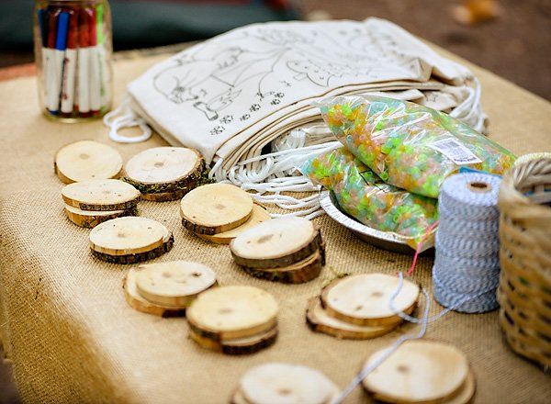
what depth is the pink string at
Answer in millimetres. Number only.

995

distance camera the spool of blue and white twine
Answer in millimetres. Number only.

932

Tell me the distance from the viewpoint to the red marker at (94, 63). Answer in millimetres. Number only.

1301

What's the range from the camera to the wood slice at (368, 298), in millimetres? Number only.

942

